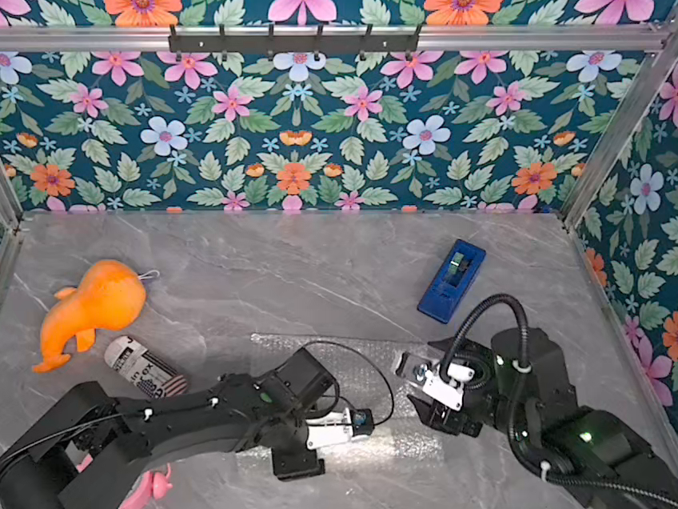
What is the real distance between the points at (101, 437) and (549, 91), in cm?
96.3
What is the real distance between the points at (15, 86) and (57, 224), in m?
0.30
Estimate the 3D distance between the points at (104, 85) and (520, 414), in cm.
83.8
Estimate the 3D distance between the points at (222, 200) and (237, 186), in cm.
4.8
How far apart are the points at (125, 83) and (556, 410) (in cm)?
83.8
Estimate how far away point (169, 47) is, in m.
0.94
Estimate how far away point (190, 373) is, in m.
0.99
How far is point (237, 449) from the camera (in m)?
0.64
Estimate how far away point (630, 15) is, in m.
0.94
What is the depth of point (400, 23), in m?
0.95
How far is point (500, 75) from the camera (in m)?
1.02
